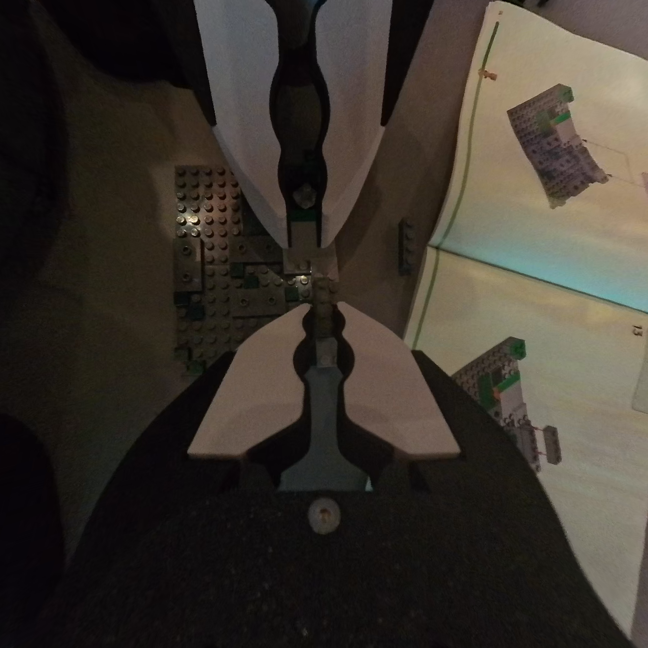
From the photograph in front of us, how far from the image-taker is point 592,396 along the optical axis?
173 mm

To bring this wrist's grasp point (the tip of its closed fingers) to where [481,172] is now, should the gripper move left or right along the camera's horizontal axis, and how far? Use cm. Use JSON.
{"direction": "right", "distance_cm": 9.7}

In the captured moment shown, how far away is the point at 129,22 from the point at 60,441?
0.817 ft

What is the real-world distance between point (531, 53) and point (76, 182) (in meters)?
0.32

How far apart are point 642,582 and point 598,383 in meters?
0.12

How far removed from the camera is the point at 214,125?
0.10 m

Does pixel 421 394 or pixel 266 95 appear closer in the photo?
pixel 421 394

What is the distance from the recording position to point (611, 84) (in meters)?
0.20

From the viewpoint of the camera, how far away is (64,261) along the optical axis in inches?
6.35

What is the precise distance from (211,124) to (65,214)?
0.421 feet

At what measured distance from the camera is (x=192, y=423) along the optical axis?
0.07 meters

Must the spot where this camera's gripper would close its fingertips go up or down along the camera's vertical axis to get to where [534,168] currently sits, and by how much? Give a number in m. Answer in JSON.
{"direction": "up", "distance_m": 0.091}

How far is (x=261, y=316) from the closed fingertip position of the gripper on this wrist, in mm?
42

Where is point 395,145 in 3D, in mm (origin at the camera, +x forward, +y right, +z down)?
(183, 48, -120)

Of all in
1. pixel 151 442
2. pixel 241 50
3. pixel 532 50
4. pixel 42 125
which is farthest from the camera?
pixel 532 50

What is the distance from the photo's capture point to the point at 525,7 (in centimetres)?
20.1

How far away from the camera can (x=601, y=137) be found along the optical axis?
0.633ft

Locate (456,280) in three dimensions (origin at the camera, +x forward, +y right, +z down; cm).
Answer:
(17.4, 8.5, -2.8)

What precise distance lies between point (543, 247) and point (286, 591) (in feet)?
0.69

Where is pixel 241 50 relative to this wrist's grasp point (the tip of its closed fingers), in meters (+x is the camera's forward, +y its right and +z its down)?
(-0.050, -0.029, -0.086)

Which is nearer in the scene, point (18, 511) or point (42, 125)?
point (18, 511)

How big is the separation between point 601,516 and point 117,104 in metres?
0.40

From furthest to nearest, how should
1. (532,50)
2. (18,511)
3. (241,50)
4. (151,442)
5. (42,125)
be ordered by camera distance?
(532,50) → (42,125) → (18,511) → (241,50) → (151,442)

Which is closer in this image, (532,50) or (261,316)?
(261,316)

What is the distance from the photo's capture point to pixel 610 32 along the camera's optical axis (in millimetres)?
204

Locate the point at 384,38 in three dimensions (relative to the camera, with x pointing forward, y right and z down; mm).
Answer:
(96, 21, -100)

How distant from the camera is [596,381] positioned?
0.17 m
